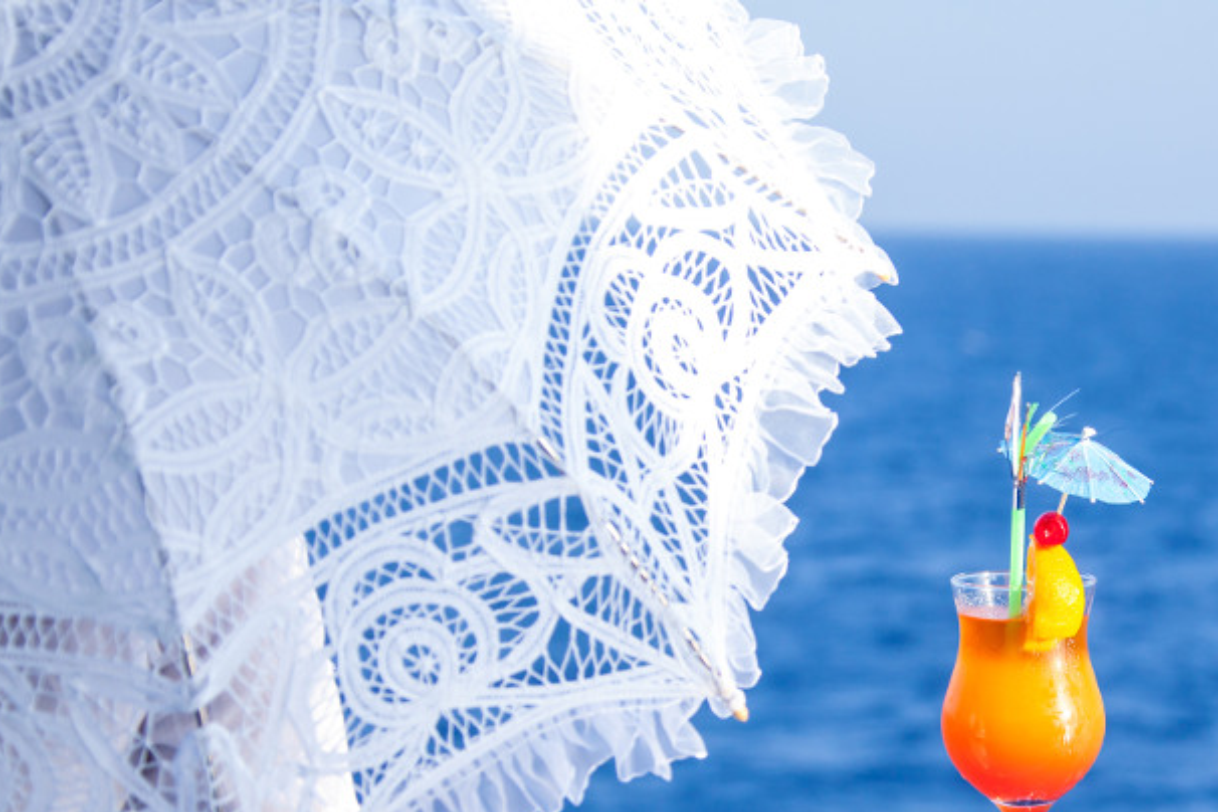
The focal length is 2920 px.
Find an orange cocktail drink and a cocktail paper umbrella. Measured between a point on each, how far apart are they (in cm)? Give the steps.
Orange cocktail drink: pixel (1024, 724), depth ≈ 148.3 cm
Cocktail paper umbrella: pixel (1086, 469), depth ≈ 147.3 cm
Gap in the image plane ≈ 13.3 cm
Depth gap = 148.3 - 147.3 = 1.0 cm
Distance = sqrt(gap in the image plane^2 + depth gap^2) = sqrt(13.3^2 + 1.0^2) = 13.3 cm
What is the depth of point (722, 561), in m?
1.284
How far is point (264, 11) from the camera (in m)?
1.241
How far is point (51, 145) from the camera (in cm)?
121.0
